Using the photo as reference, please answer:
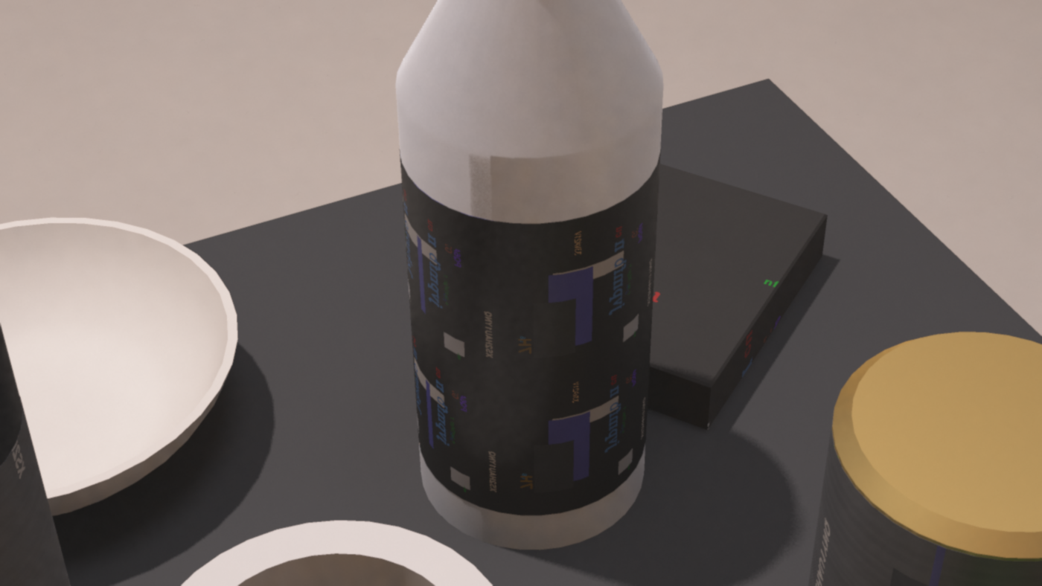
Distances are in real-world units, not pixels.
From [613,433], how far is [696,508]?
0.158 ft

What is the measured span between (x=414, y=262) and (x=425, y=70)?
0.199 feet

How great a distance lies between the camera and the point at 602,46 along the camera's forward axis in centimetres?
43.6

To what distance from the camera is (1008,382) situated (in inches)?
16.60

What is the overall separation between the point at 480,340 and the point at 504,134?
0.068 meters

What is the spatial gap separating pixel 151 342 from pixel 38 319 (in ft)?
0.138

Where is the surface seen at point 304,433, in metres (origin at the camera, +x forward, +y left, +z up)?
(0.567, 0.069, -0.045)

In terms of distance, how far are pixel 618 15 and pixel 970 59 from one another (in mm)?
1583

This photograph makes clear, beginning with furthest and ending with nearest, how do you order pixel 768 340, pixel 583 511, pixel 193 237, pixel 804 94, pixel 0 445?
pixel 804 94 → pixel 193 237 → pixel 768 340 → pixel 583 511 → pixel 0 445

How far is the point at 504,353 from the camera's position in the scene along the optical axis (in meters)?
0.478

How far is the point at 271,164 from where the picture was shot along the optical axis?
1.807 meters

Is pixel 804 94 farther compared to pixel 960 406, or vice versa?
pixel 804 94

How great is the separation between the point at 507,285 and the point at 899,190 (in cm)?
136.0

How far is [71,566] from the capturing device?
20.67 inches

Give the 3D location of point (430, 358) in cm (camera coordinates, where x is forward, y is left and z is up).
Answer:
(49.8, 2.5, -1.9)

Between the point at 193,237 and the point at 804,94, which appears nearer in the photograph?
the point at 193,237

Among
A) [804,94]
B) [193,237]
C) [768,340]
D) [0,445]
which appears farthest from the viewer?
[804,94]

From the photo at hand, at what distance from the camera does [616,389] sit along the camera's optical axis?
1.635 feet

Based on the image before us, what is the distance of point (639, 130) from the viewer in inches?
17.58

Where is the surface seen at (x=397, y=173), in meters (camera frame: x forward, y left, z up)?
(1.793, 0.126, 0.121)

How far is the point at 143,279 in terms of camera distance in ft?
1.947

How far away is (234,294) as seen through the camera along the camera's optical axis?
62.0 centimetres

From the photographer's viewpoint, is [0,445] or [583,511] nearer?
[0,445]
